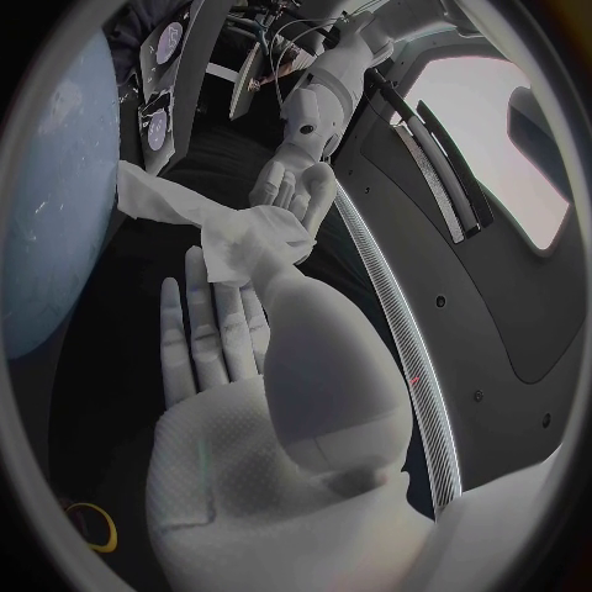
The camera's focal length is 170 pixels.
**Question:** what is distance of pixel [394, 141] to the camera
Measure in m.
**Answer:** It's about 1.409 meters away.

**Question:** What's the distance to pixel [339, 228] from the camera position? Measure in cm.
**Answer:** 174.9 centimeters, roughly.

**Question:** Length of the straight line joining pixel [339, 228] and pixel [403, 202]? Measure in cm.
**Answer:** I get 72.4 centimeters.

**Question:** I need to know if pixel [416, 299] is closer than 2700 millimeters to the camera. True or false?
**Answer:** True.

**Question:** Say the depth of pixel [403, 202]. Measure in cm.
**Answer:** Looks like 131.5 centimeters.

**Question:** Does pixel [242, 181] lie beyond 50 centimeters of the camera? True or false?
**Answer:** True.

